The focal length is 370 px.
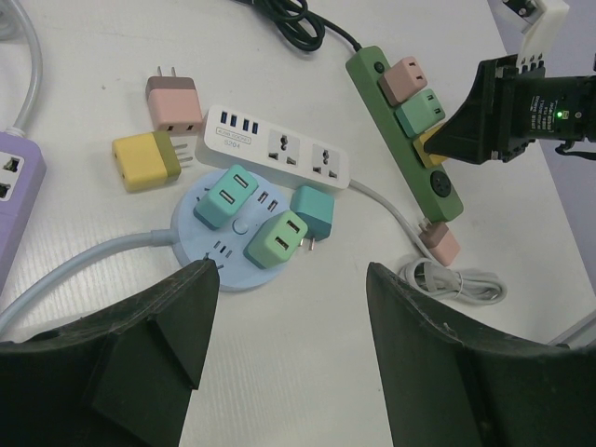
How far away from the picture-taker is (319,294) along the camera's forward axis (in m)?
0.37

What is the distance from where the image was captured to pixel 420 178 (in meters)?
0.46

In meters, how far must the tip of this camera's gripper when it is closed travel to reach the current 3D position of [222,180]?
0.14

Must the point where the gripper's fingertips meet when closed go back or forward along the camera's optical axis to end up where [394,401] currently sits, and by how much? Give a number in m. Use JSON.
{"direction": "back", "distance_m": 0.049}

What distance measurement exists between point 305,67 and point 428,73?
236 mm

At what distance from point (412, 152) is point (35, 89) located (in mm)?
385

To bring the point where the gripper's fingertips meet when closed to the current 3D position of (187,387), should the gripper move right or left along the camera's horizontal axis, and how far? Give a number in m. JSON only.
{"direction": "left", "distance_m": 0.031}

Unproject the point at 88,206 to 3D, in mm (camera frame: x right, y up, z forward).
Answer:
(-171, 16, 289)

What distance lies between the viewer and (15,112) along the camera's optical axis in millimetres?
281

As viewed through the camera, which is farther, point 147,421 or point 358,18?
point 358,18

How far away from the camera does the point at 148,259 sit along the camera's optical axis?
301 millimetres

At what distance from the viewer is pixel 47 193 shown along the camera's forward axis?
278 mm

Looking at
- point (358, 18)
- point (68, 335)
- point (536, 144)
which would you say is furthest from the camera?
point (536, 144)

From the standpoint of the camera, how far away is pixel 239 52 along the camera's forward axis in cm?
39.9

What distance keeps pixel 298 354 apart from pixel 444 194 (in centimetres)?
27.2

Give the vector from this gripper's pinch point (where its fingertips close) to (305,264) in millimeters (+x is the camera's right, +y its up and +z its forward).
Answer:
(8, -22, 224)

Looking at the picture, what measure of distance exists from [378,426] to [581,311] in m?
0.48

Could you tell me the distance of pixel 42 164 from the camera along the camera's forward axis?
0.26 metres

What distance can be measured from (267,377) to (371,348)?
0.397 feet

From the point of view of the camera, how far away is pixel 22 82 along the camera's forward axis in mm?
289

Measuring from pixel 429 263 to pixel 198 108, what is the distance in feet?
0.97

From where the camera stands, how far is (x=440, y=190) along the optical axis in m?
0.46

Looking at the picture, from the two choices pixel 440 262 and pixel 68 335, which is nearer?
pixel 68 335

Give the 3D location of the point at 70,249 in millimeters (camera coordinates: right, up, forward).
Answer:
(-177, -17, 276)

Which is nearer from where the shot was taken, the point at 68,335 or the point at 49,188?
the point at 68,335

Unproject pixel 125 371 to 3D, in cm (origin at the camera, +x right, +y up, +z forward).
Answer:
(-3.6, -3.0, 7.4)

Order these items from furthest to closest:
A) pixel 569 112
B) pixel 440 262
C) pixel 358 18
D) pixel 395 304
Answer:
pixel 358 18, pixel 440 262, pixel 569 112, pixel 395 304
